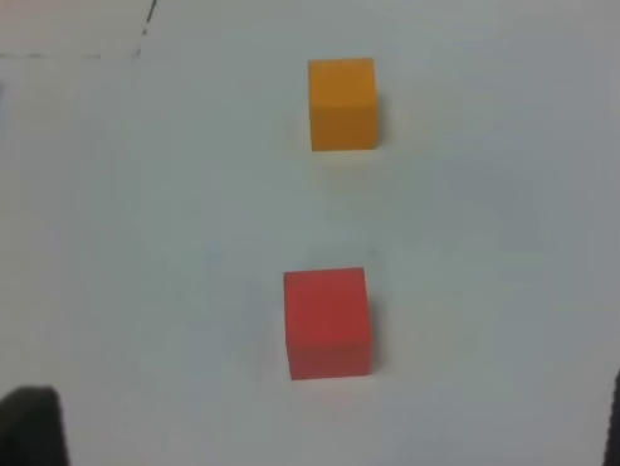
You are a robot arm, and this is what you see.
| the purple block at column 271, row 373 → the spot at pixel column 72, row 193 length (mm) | No purple block visible |
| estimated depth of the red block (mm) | 346 |
